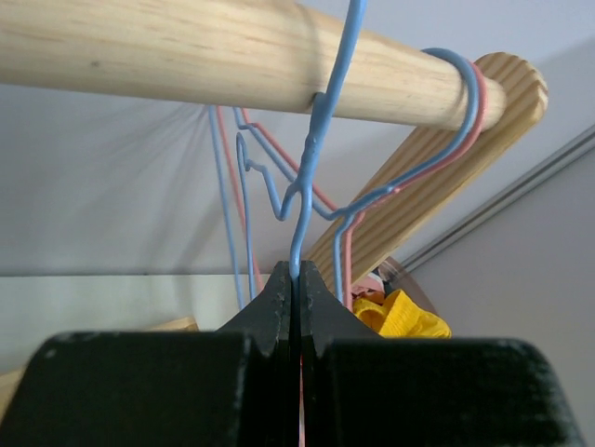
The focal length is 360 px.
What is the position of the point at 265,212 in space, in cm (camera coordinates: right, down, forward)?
(-5.3, -1.6, 59.0)

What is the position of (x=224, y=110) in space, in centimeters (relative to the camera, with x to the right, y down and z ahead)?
(-8.0, -12.2, 39.5)

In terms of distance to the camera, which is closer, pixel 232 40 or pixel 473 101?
pixel 232 40

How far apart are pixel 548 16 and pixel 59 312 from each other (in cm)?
75.7

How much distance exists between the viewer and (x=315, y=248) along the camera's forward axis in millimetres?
310

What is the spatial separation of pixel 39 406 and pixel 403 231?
0.23 m

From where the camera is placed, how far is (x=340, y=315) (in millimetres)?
89

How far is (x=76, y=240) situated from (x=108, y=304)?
124 mm

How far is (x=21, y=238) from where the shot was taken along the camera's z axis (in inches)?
18.82

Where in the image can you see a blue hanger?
(315,150)

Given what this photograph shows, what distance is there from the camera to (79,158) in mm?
395

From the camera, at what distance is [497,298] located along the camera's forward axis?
31.45 inches

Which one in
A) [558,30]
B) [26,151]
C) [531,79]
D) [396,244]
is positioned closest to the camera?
[531,79]

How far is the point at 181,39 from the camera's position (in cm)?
7.2

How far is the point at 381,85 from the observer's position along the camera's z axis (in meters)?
0.12

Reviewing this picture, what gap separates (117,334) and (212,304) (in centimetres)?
66.5

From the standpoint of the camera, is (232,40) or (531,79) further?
(531,79)

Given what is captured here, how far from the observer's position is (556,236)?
2.328ft

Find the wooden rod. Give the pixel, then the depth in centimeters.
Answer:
(168, 47), 7.1 centimeters
